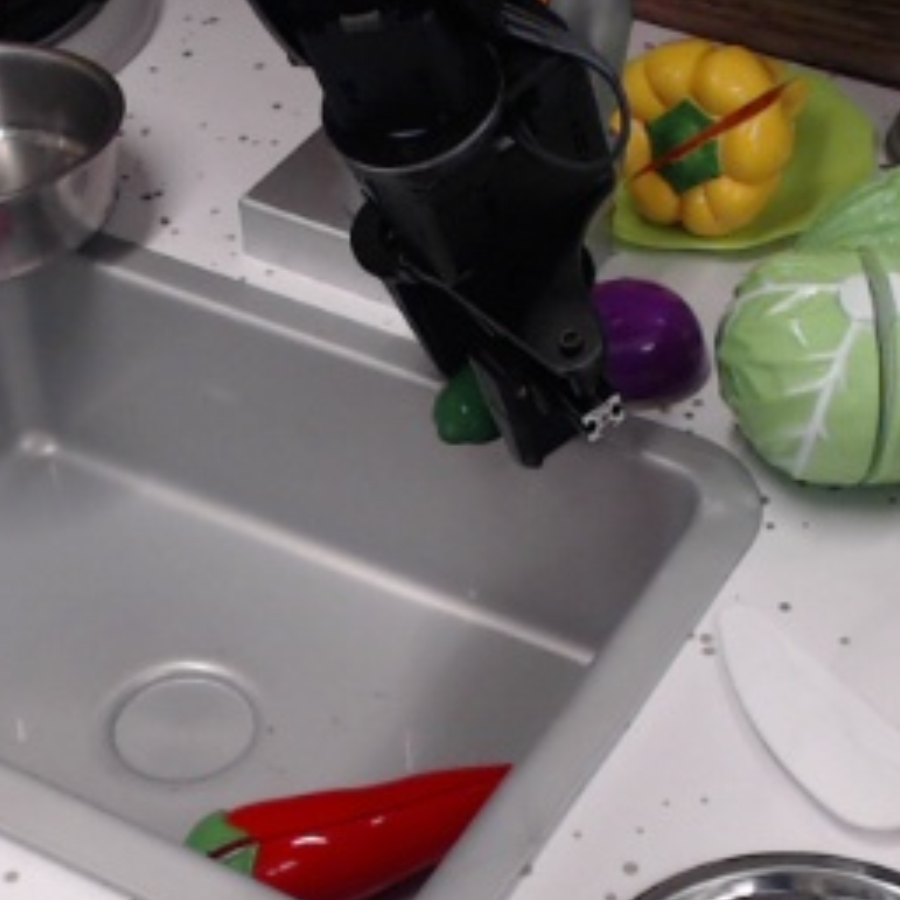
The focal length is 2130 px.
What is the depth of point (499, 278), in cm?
48.4
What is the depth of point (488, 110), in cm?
44.8
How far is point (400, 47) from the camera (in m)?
0.43
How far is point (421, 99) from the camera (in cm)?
44.1
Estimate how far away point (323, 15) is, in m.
0.42
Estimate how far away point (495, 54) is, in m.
0.46
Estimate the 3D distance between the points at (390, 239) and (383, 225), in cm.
0.4
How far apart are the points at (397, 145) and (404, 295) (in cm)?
8.9
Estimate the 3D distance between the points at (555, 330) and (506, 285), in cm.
1.8
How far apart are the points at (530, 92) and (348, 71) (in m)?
0.04
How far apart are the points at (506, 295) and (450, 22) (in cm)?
7.2
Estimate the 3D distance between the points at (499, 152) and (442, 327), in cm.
9.6
